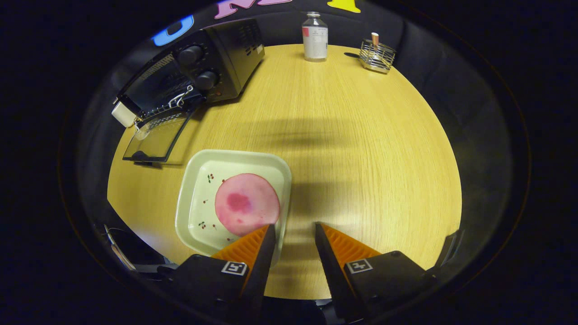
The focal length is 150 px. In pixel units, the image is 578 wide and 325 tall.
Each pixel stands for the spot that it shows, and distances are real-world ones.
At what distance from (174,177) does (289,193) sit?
0.678ft

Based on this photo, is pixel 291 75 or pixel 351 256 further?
pixel 291 75

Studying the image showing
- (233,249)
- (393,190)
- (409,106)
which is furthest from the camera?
(409,106)

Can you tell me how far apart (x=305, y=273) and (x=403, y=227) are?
138 mm

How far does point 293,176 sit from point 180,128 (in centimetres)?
20.4

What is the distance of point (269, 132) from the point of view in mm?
202

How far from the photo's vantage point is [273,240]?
0.433 feet

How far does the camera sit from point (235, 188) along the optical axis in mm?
171

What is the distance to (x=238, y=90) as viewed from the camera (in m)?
0.210

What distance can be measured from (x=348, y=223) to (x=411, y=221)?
9.5 centimetres

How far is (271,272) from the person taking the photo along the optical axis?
0.440ft

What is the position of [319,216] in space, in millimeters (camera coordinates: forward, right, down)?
(156, 29, 61)

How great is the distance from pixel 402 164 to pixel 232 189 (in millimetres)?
228

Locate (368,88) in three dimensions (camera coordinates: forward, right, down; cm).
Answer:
(22.3, 14.7, -18.0)

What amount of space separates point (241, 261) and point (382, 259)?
0.094m

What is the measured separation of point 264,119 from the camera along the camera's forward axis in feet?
0.698

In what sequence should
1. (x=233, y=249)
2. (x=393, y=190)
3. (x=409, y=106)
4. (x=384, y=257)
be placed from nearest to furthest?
1. (x=384, y=257)
2. (x=233, y=249)
3. (x=393, y=190)
4. (x=409, y=106)

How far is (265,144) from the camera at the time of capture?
0.642 feet

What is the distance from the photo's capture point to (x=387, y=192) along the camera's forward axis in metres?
0.155

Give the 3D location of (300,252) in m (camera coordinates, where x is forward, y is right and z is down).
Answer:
(0.142, 0.008, 0.108)

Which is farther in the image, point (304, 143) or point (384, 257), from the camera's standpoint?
point (304, 143)

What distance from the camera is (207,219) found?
0.537ft

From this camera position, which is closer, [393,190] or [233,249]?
[233,249]
